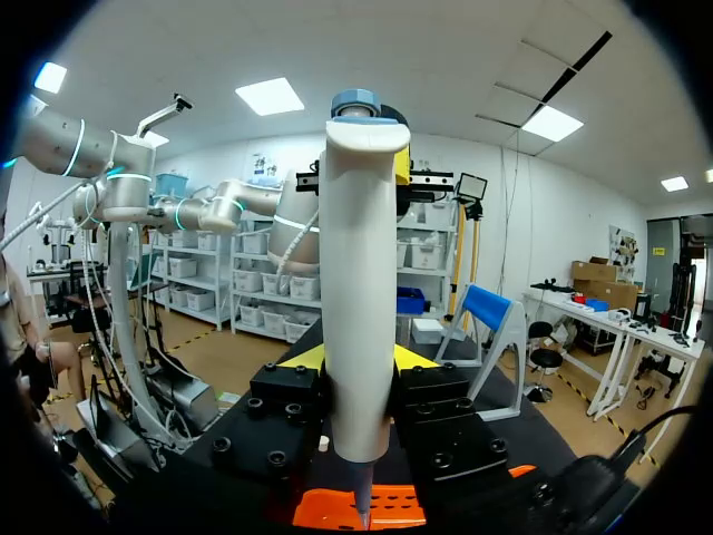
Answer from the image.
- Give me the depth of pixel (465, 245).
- 2.57 meters.
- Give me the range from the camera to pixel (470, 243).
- 2.56 meters.
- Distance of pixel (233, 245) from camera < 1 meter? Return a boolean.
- False
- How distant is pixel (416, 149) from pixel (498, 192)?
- 1.18 meters.
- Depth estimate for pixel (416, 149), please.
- 2.63 meters.
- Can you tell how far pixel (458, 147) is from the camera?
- 2.57 meters.
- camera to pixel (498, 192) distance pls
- 2.53 meters.
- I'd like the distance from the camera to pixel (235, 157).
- 2.91 meters.
